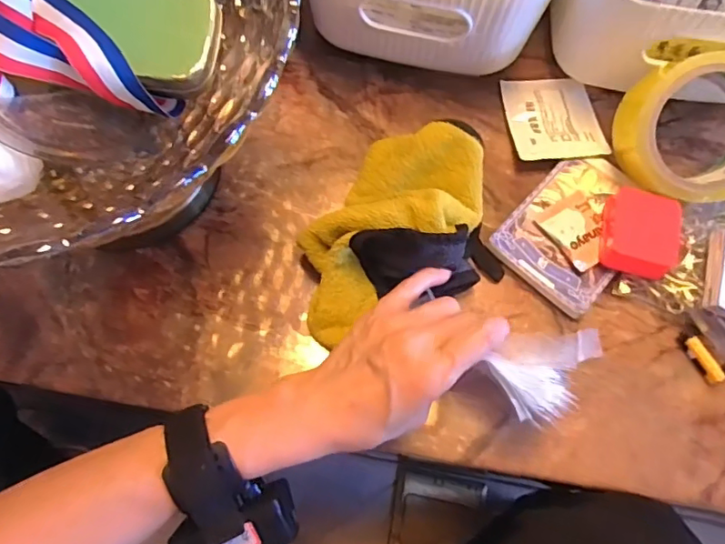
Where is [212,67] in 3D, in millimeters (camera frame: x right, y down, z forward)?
(-87, -117, 306)

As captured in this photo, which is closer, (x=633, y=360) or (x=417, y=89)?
(x=633, y=360)

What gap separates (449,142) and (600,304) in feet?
0.536

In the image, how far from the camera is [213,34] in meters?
0.301

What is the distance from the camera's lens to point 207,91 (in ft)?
1.020

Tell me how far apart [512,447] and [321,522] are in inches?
18.77

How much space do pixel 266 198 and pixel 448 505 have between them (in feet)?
1.750

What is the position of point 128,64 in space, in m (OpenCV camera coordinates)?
(-0.125, -0.111, 0.281)

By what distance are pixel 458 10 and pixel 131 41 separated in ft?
0.754

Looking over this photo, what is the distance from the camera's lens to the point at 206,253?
416 millimetres

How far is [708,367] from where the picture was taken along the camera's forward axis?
15.31 inches

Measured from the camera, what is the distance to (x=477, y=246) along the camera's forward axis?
0.412m

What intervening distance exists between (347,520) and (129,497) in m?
0.544

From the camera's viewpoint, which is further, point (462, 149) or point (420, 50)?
point (420, 50)

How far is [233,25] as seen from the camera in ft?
1.045

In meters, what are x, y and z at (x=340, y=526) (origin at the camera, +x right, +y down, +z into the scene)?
(-0.032, 0.347, 0.756)

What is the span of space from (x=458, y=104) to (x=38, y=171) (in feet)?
1.078

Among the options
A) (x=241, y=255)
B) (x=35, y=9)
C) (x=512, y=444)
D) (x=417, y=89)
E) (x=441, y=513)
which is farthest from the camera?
(x=441, y=513)

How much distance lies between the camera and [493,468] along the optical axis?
368 mm

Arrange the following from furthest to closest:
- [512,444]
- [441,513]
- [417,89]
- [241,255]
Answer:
[441,513] → [417,89] → [241,255] → [512,444]

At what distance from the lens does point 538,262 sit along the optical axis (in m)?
0.407

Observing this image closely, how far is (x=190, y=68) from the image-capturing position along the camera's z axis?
29.3 cm

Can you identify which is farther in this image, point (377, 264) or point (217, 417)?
point (377, 264)
